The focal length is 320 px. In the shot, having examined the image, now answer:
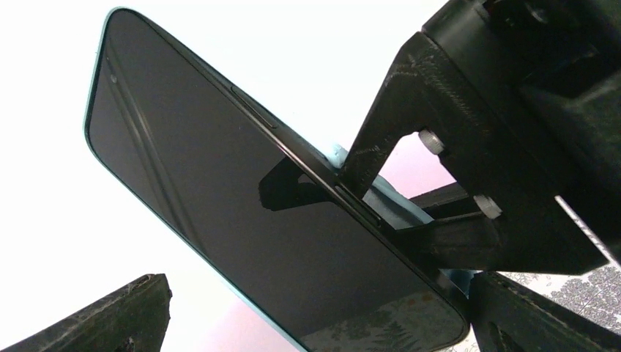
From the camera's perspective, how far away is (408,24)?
17.97 inches

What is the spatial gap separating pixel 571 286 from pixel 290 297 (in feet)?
1.57

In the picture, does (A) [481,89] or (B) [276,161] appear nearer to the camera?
(A) [481,89]

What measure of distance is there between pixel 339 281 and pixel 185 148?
7.0 centimetres

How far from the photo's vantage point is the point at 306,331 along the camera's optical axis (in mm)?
126

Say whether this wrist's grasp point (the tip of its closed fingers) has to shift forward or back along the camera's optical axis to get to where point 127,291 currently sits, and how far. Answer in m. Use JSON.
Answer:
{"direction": "back", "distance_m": 0.018}

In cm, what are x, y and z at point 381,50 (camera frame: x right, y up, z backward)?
(10.0, 17.8, -45.4)

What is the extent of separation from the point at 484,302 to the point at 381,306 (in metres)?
0.03

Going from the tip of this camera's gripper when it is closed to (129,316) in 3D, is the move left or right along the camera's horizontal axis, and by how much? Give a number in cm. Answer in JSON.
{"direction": "left", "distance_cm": 4.6}

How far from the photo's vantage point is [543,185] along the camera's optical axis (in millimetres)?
65

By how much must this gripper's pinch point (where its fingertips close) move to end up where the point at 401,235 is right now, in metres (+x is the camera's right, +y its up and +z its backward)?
(0.026, 0.015, -0.004)

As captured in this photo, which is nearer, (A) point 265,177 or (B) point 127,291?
(B) point 127,291

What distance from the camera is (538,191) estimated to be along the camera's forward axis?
0.217ft

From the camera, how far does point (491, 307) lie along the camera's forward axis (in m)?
0.08

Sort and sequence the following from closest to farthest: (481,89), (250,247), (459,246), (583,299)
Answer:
(481,89) → (459,246) → (250,247) → (583,299)

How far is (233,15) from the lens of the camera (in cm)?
39.5

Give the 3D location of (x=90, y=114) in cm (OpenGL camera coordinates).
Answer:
(-8.7, 2.4, -12.4)

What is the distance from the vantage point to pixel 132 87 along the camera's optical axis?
0.11 m

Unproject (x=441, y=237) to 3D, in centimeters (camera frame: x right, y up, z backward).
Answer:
(3.7, -1.8, -9.1)

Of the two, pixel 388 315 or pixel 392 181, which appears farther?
pixel 392 181

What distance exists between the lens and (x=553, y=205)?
66 mm

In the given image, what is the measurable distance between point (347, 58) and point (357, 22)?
0.165ft

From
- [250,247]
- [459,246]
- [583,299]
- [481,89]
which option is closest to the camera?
[481,89]

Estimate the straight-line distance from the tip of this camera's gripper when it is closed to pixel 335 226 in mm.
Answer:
20

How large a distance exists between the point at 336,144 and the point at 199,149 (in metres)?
0.05

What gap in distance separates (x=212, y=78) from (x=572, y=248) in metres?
0.10

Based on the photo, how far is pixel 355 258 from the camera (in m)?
0.10
